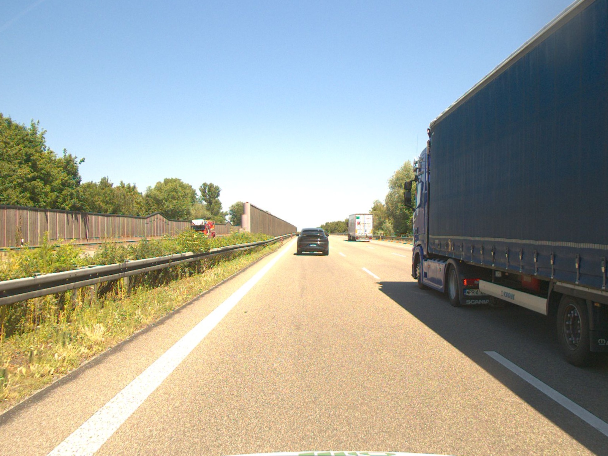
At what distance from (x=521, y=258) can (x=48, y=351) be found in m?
6.40

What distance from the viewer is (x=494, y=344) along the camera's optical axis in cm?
835

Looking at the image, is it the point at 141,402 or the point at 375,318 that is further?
the point at 375,318

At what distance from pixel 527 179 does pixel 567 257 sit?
1661mm

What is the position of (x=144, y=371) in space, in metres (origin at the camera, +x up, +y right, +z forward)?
(-1.48, -1.73, 6.67)

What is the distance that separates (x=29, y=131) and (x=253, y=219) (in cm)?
2323

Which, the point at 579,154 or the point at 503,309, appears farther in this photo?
the point at 503,309

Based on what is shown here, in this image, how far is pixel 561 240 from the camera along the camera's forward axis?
748cm

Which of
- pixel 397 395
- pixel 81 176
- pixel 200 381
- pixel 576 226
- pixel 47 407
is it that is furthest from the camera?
pixel 81 176

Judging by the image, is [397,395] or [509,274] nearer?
[397,395]

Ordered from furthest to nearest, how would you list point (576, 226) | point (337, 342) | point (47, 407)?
point (337, 342)
point (576, 226)
point (47, 407)

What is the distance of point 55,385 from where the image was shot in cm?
595

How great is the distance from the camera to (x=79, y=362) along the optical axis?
22.7 ft

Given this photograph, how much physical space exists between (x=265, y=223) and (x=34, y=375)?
60682mm

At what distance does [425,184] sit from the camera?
53.4 ft

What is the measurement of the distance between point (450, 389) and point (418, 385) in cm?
31

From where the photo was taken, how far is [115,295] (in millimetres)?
13570

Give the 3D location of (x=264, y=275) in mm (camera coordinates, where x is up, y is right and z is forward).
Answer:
(-1517, -1331, 20668)

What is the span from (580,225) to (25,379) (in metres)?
6.15

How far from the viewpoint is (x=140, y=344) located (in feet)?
26.7

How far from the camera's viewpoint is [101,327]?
29.9 feet

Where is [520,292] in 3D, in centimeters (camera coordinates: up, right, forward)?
(-91, 323, 909)

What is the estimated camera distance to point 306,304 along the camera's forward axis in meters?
12.9
